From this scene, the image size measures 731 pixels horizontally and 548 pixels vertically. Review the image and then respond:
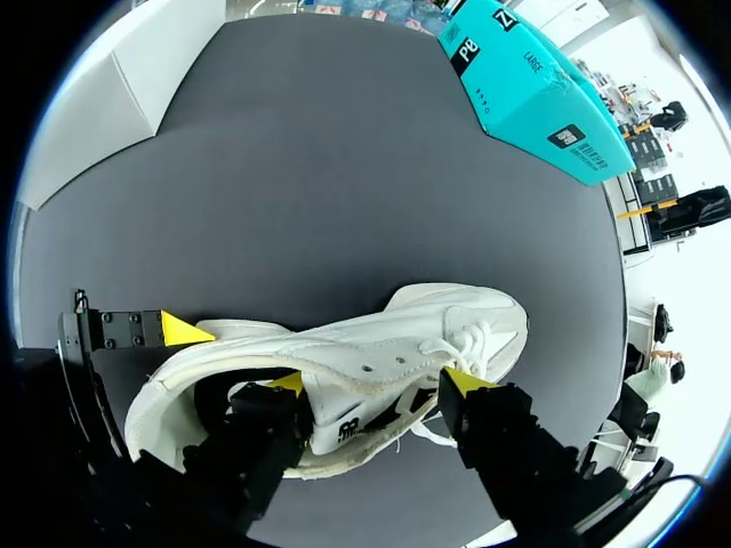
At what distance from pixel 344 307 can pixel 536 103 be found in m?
0.318

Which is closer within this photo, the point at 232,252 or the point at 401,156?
the point at 232,252

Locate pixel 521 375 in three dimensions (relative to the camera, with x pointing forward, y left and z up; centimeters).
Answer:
(24.8, -17.4, -11.8)

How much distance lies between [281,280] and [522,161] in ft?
1.191

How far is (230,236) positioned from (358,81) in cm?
22.6

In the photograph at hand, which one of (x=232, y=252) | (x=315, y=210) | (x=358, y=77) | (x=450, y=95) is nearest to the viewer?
(x=232, y=252)

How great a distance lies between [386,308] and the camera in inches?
7.53

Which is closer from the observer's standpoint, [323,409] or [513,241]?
[323,409]

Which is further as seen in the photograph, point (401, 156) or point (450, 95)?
point (450, 95)

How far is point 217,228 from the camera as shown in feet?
0.513

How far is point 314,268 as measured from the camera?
0.181 m

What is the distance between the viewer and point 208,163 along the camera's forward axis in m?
0.154

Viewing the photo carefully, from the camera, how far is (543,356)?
26.6 centimetres

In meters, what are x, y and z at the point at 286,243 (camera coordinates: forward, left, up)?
(0.175, 0.075, 0.029)

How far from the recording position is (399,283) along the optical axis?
20.3 centimetres

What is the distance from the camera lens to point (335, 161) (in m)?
0.194

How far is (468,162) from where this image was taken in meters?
0.246

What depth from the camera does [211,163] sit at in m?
0.155

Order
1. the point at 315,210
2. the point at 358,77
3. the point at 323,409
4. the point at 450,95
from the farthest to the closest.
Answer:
1. the point at 450,95
2. the point at 358,77
3. the point at 315,210
4. the point at 323,409

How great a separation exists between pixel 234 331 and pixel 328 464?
11.5 cm

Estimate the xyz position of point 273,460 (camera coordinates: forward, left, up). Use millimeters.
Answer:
(53, 34, -56)

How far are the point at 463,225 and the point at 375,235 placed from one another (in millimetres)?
96

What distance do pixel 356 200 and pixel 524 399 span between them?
186mm
